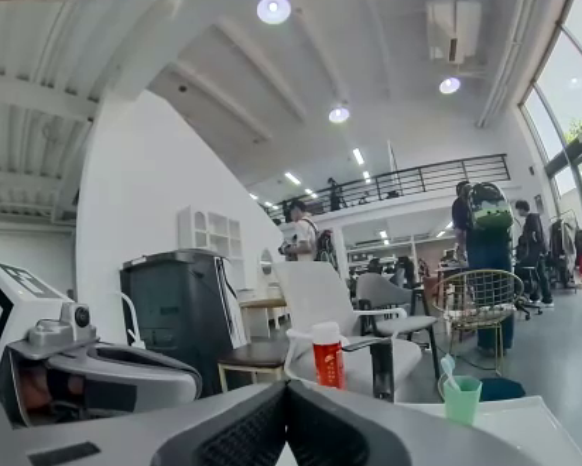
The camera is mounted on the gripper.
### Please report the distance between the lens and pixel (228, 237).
3.1 metres

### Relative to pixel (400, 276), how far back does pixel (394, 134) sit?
3.2 metres

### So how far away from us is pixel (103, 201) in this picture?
1.2 metres

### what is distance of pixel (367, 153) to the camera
6.3 metres

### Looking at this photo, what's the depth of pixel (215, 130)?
6.0 metres

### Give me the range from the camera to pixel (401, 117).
5.6 metres

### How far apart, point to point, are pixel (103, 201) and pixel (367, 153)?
6.6 metres

